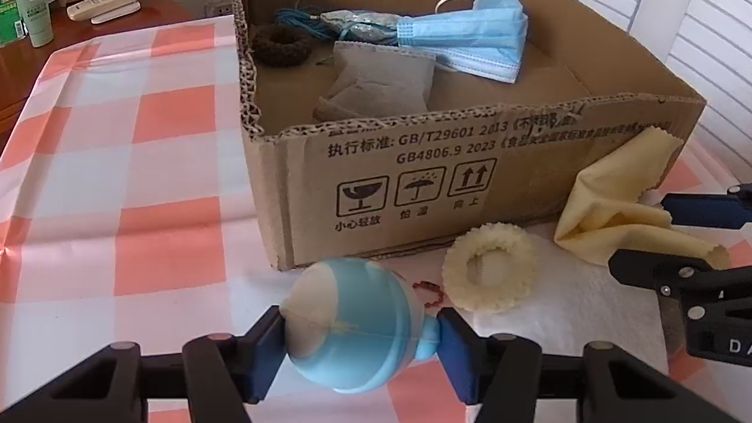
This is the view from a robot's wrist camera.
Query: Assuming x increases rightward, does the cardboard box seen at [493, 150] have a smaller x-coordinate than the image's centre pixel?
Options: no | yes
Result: no
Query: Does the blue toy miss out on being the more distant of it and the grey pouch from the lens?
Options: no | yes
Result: yes
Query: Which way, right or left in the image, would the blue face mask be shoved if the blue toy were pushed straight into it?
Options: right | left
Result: right
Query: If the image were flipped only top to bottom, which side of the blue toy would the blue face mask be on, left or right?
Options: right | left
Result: right
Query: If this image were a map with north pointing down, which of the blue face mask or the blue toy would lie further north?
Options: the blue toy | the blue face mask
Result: the blue toy
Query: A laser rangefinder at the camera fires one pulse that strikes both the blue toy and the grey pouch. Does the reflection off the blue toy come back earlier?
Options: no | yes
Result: yes
